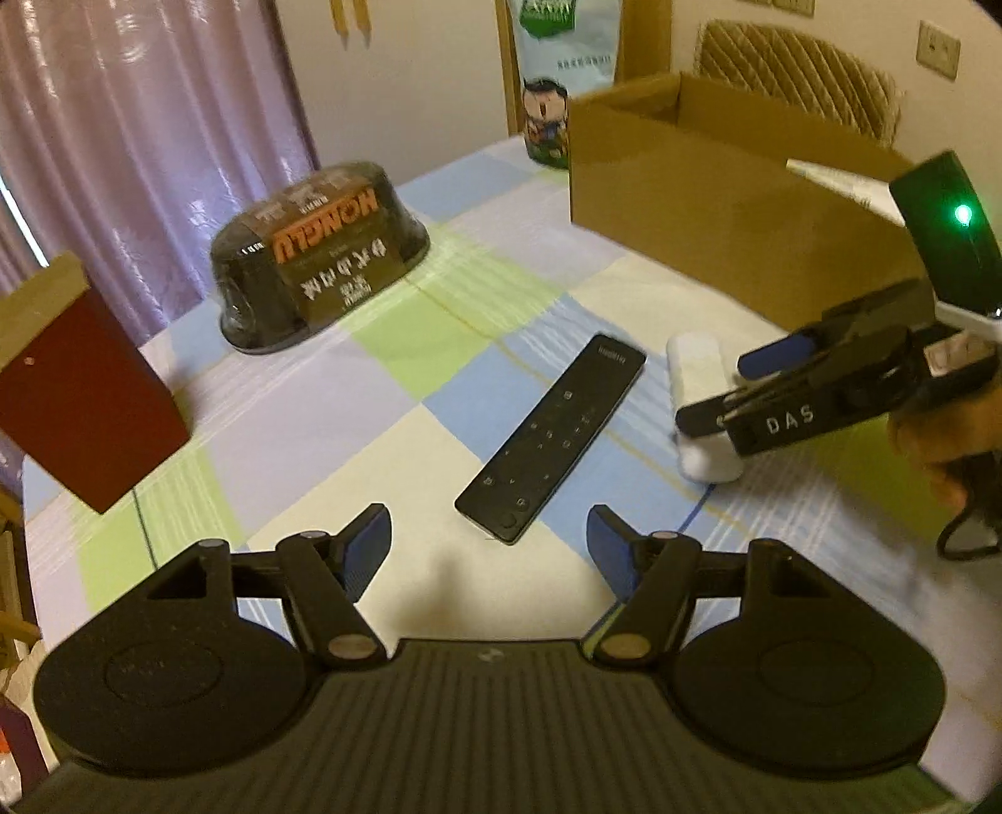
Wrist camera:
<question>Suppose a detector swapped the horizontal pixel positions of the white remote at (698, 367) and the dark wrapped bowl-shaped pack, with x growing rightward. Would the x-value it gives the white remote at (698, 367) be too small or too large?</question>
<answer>Too small</answer>
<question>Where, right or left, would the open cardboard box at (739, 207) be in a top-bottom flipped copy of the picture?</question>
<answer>Right</answer>
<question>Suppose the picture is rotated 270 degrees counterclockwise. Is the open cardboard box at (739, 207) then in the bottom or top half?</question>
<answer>Bottom</answer>
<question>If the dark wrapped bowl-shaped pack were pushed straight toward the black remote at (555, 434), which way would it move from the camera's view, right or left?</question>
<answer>Right</answer>
